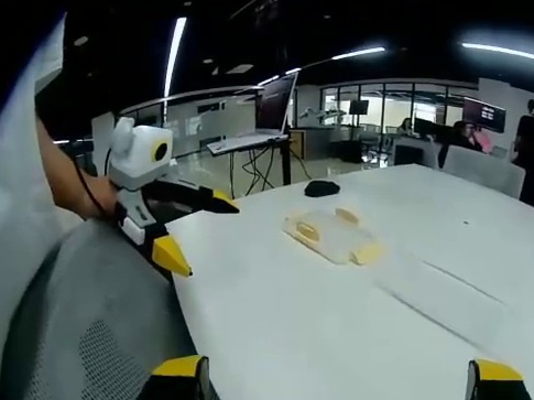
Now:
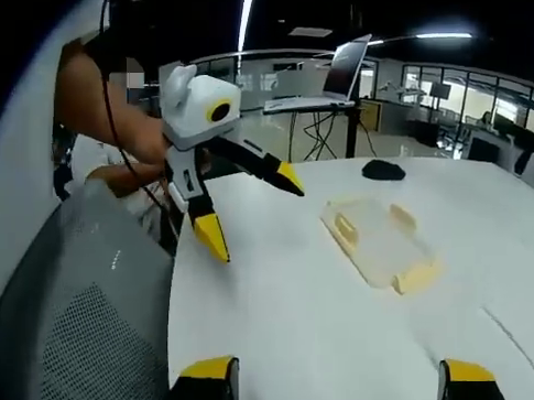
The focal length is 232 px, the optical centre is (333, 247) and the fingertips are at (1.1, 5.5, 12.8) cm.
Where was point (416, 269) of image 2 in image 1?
[367, 247]
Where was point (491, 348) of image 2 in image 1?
[442, 288]
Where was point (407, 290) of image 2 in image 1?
[365, 261]
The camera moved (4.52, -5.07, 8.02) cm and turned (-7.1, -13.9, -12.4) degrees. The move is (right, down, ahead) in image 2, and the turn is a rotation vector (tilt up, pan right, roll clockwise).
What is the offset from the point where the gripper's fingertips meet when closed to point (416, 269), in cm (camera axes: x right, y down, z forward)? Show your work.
Same point in image 1: (367, 247)
Lens distortion: small
With the camera's turn undone = (367, 247) rotated by (7.1, 13.9, 12.4) degrees = (430, 231)
Disparity in y = 231 - 269 = -38 px
Pixels from centre = 231 - 247 = -16 px
Depth = (focal length · move down - pixels from centre · move ahead) / disparity = (232 · (-5.07) - (-16) · 8.02) / (-38) = (-1176.24 - (-128.32)) / (-38) = -1047.92 / (-38) = 27.6 cm
Right of the camera ≈ 10.3 cm
Down from the camera ≈ 2.7 cm
Offset = (right, down, depth) - fingertips = (10.3, 2.7, 27.6) - (1.1, 5.5, 12.8) = (9.2, -2.8, 14.8) cm
Between the fingers? no
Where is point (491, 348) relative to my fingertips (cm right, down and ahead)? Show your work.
Same point in image 1: (442, 288)
Lens distortion: too large to triangulate
Depth ≈ 19.1 cm
Right of the camera ≈ 17.1 cm
Down from the camera ≈ 10.9 cm
Offset = (right, down, depth) - fingertips = (17.1, 10.9, 19.1) - (1.1, 5.5, 12.8) = (16.0, 5.4, 6.3) cm
Between the fingers? no
